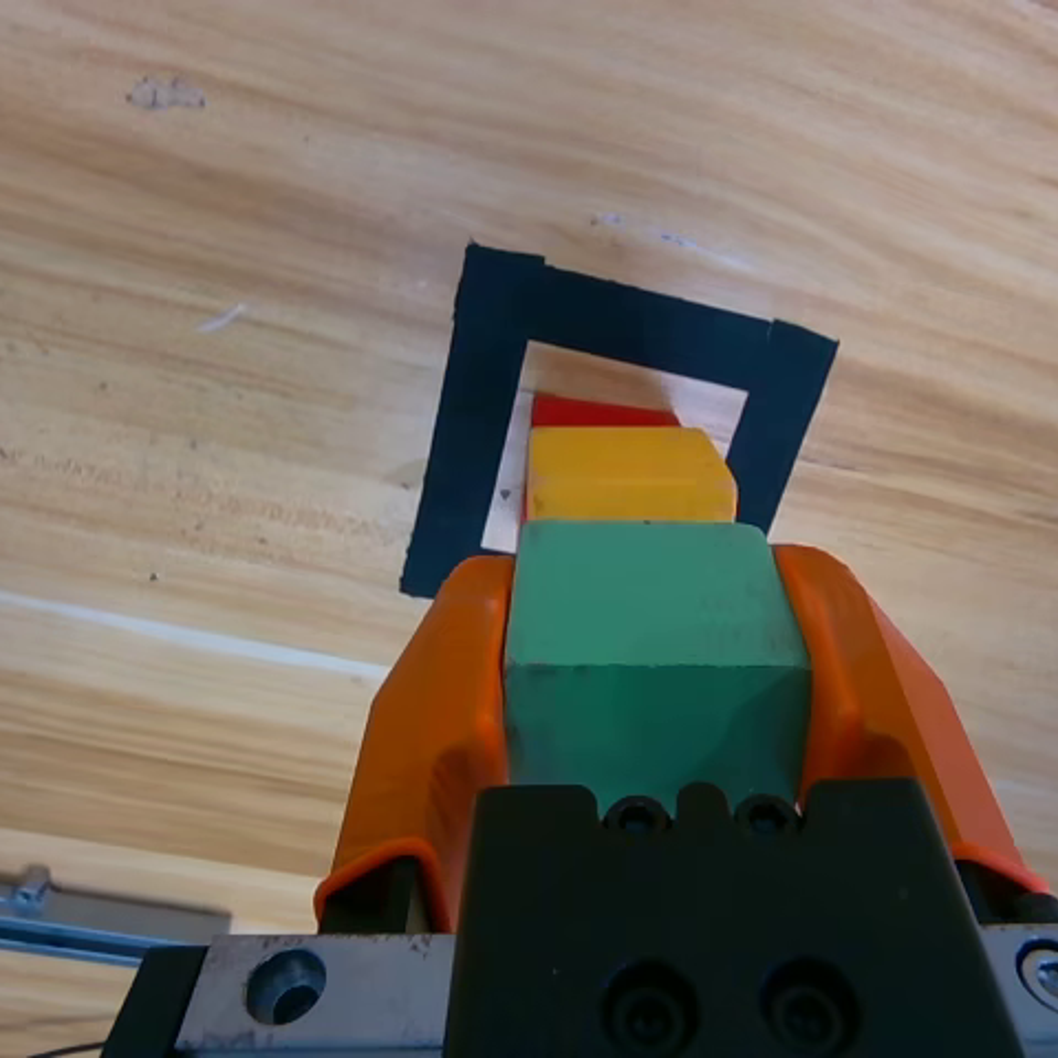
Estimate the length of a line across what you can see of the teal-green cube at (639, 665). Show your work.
Actual span ≈ 3.9 cm
Edge pixels: (505, 665), (807, 665)
Span in pixels = 807 - 505 = 302 px
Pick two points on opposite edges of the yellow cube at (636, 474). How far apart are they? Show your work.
Actual span ≈ 3.8 cm
Edge pixels: (527, 474), (730, 474)
Span in pixels = 730 - 527 = 203 px
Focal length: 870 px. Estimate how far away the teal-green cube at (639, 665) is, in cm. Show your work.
Distance = focal length * actual span / span in pixels = 870 * 3.9 / 302 = 11.2 cm
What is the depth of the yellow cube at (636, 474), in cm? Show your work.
Distance = focal length * actual span / span in pixels = 870 * 3.8 / 203 = 16.3 cm
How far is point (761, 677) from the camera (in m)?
0.113
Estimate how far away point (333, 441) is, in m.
0.240
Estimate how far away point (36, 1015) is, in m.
0.324
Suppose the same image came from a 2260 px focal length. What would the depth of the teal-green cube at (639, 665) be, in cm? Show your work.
Distance = focal length * actual span / span in pixels = 2260 * 3.9 / 302 = 29.2 cm
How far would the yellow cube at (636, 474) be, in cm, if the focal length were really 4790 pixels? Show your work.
Distance = focal length * actual span / span in pixels = 4790 * 3.8 / 203 = 89.7 cm
